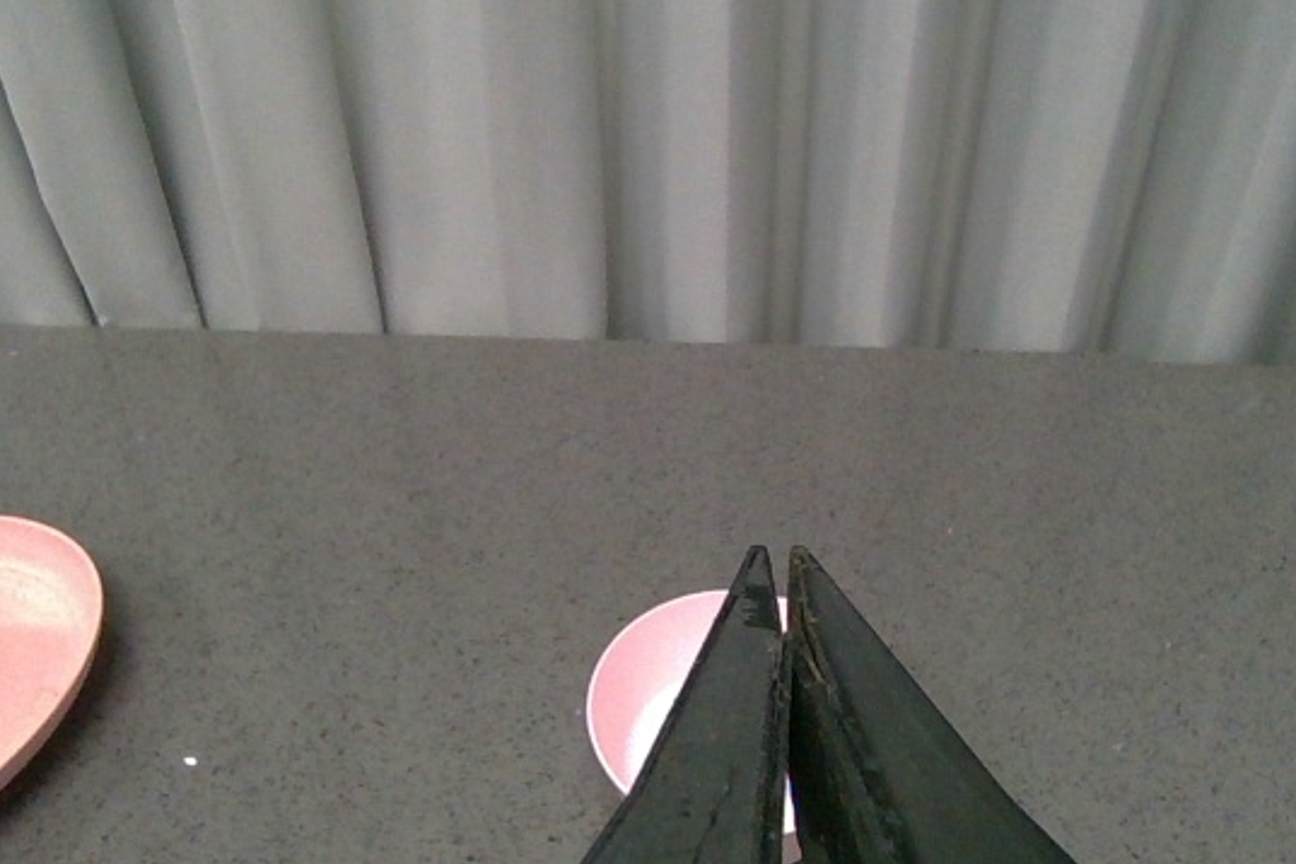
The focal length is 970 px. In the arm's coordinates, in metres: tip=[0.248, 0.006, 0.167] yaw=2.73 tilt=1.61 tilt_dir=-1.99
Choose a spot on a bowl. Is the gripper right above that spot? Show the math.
Bowl: at (643, 667)
Where the gripper would land: below the image
Offset right in the image: about -0.028 m
Offset up in the image: about 0.234 m
Image right, in the arm's axes = (cos(yaw), sin(yaw)) = (cos(2.73), sin(2.73)) = (-0.916, 0.400)
Image up, in the arm's axes = (-sin(yaw), cos(yaw)) = (-0.400, -0.916)
Move = offset right * image right + offset up * image up = -0.028 * (-0.916, 0.400) + 0.234 * (-0.400, -0.916) = (-0.068, -0.226) m
Target = tip + move = (0.248, 0.006) + (-0.068, -0.226) = (0.180, -0.220) m
Length of the move = sqrt((-0.068)^2 + (-0.226)^2) = 0.236 m
Lined up (within 0.02 m)? 0.236 >= 0.02, so no
